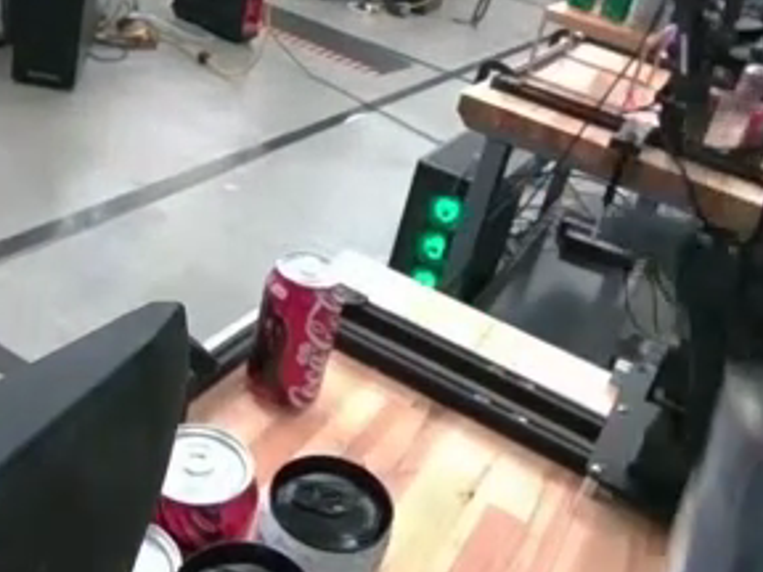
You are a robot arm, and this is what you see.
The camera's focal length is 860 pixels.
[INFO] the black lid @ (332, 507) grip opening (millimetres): 52
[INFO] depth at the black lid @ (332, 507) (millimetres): 364
